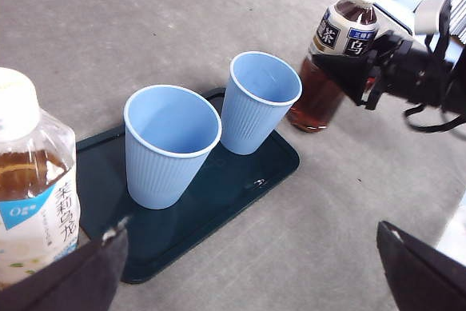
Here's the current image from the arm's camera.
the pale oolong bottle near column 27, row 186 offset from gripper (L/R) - 11 cm left.
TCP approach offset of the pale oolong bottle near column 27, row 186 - 5 cm.
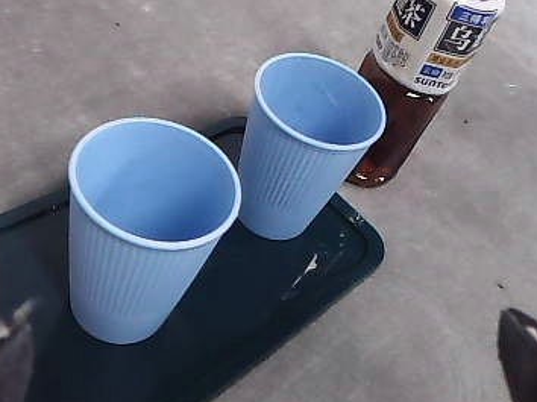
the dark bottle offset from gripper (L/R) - 11 cm right.
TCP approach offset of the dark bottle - 34 cm.
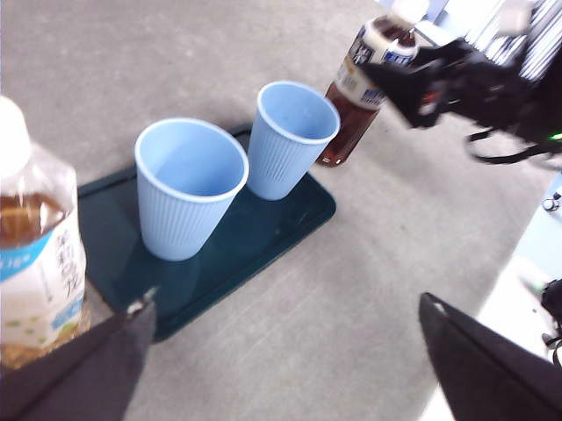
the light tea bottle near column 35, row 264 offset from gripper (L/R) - 11 cm left.
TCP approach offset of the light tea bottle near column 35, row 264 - 5 cm.
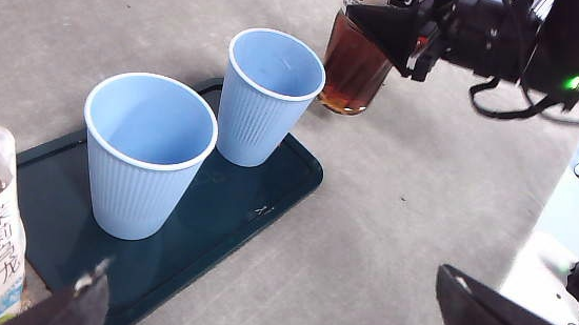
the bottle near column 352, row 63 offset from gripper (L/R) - 8 cm right.
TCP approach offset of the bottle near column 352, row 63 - 38 cm.
